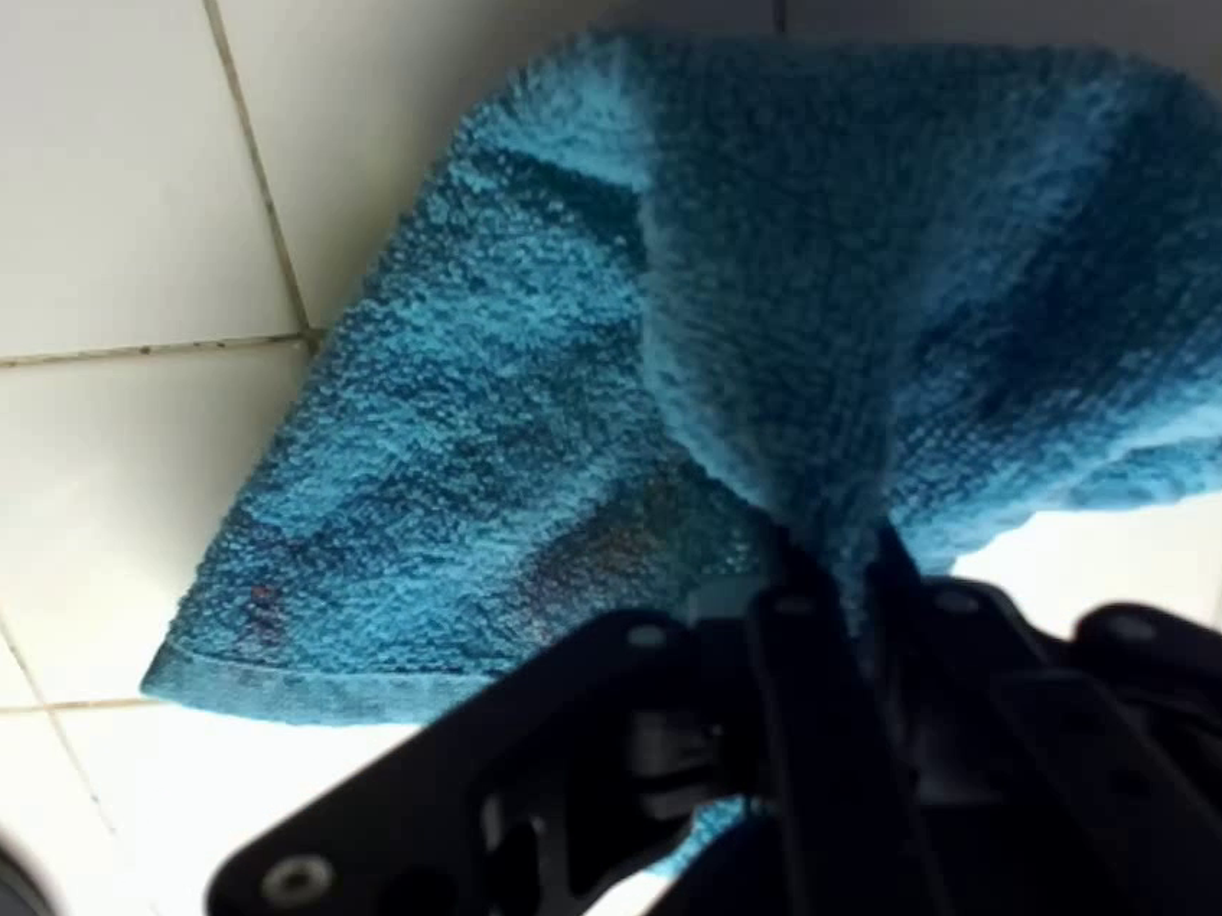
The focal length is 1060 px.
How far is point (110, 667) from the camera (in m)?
0.306
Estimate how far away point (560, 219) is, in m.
0.183
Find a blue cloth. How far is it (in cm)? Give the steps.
Position in the image: (752, 342)
Edge pixels: (660, 37), (810, 549)
Size in the image = √((810 − 660)² + (549 − 37)²) = 534 px
Physical size ≈ 8.1 cm
Depth = focal length × physical size ÷ size in the image = 1060 × 8.1 ÷ 534 = 16.1 cm
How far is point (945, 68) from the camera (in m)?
0.157
